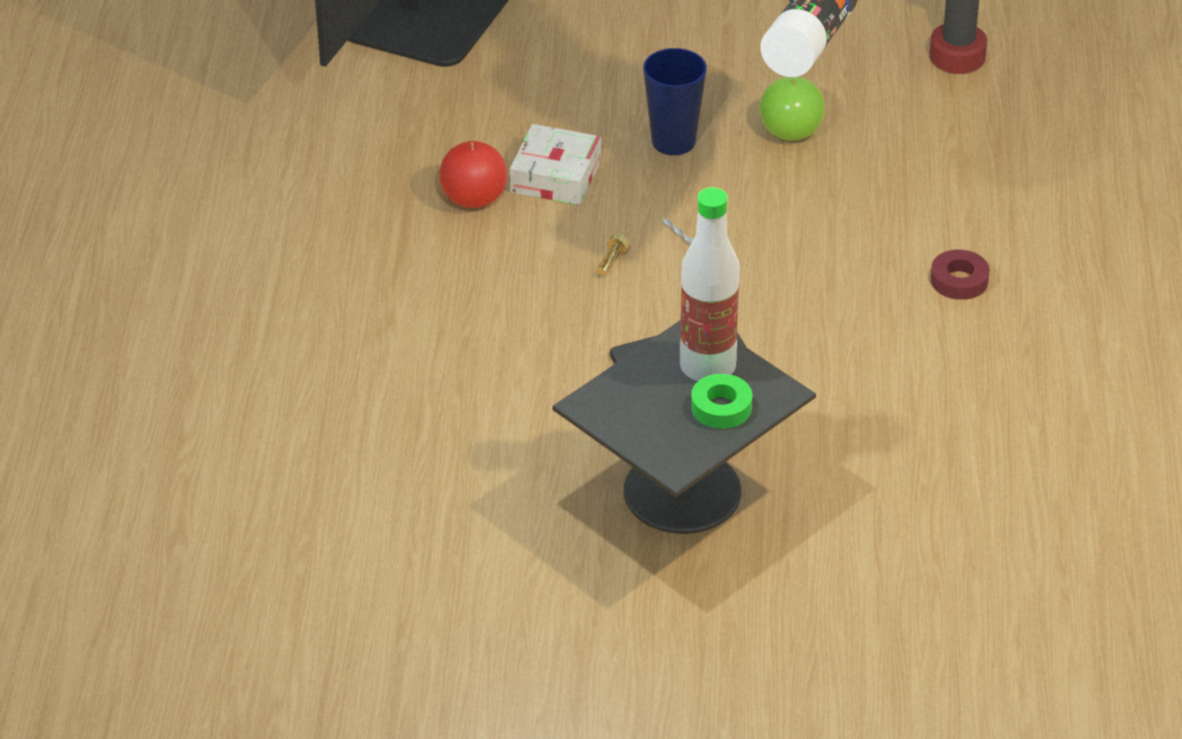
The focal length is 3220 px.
Ranking the bottle located at (709, 293) and the box located at (555, 164) by depth, the farther comes out as the box.
The segment joining the cup located at (674, 98) and the bottle located at (709, 293) has a length of 0.57 m.
The vector from point (941, 66) to the box located at (555, 164) has a length of 0.53 m.
The segment joining point (670, 333) and point (695, 476) has a length of 0.22 m.
